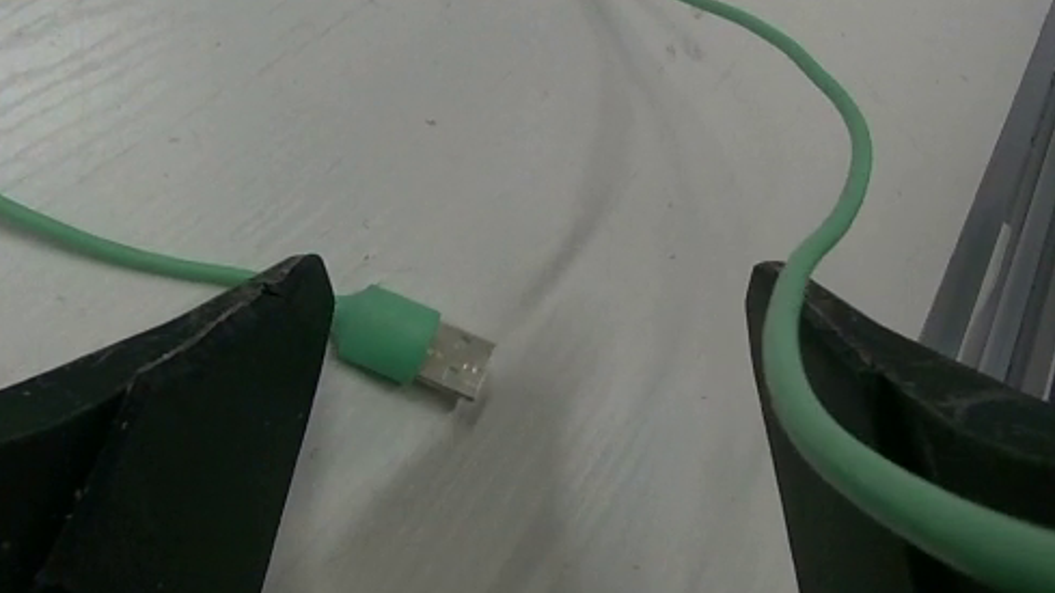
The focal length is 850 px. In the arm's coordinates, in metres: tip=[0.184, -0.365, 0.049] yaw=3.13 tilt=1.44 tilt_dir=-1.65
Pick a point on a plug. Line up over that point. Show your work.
Plug: pixel (395, 337)
Spot straight below the gripper: (472, 332)
Error right in the picture ≈ -0.017 m
Error up in the picture ≈ -0.004 m
Picture right, in the arm's axes = (cos(yaw), sin(yaw)) = (cos(3.13), sin(3.13)) = (-1.000, 0.012)
Picture up, in the arm's axes = (-sin(yaw), cos(yaw)) = (-0.012, -1.000)
Move = error right × picture right + error up × picture up = -0.017 × (-1.000, 0.012) + (-0.004) × (-0.012, -1.000) = (0.017, 0.004) m
New position = tip + move = (0.184, -0.365) + (0.017, 0.004) = (0.201, -0.361) m
Distance to move = √(0.017² + 0.004²) = 0.017 m
Already lined up (within 0.02 m)? 0.017 < 0.02, so yes
